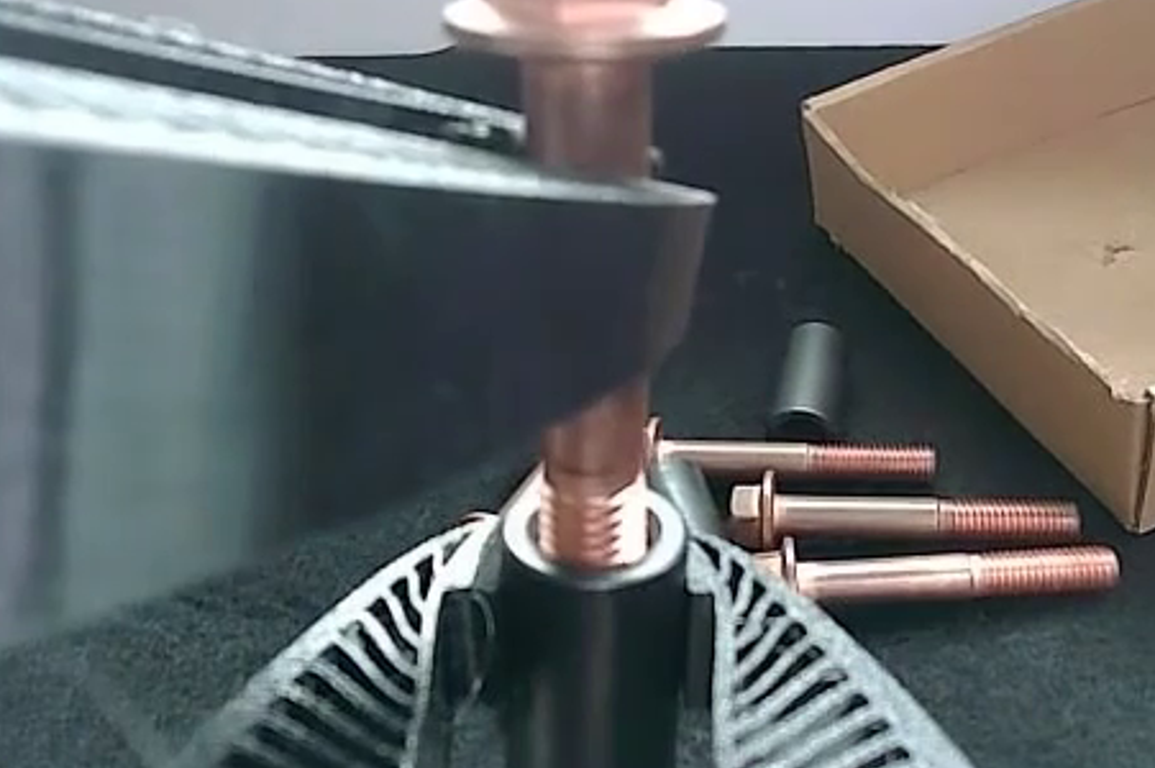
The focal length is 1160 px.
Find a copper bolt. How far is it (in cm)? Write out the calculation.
Position in the image: (767, 518)
Opposite edges: (731, 512), (1076, 512)
Size in pixels = 1076 - 731 = 345 px
Actual size ≈ 7.6 cm
Distance = focal length * actual size / size in pixels = 1160 * 7.6 / 345 = 25.6 cm
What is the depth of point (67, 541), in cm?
5.9
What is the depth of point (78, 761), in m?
0.270
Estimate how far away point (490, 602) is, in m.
0.122
